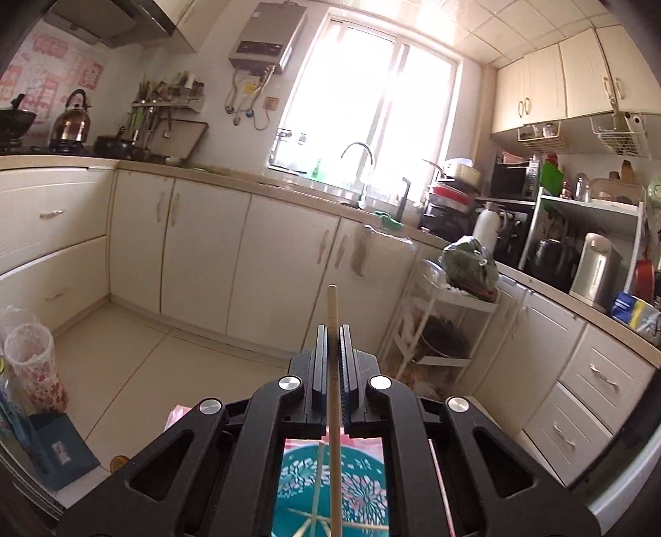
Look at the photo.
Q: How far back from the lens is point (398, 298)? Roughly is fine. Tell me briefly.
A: Somewhere near 1151 millimetres.
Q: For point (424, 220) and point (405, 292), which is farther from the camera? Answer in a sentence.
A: Point (424, 220) sits farther back.
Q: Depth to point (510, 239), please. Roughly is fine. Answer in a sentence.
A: Its depth is about 1116 millimetres.
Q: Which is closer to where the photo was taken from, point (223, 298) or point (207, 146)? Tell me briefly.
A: Looks like point (223, 298).
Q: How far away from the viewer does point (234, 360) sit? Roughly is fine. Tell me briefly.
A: Somewhere near 1095 millimetres.
